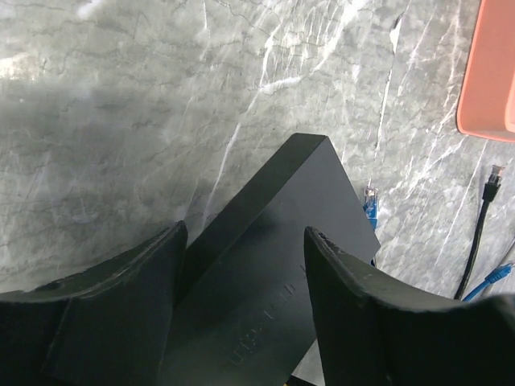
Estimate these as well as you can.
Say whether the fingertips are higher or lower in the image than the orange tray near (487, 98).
lower

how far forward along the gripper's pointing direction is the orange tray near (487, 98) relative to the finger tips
16.1 cm

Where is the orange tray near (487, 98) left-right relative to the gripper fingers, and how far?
20.6 cm to the right

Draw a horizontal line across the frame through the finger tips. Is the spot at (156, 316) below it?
yes

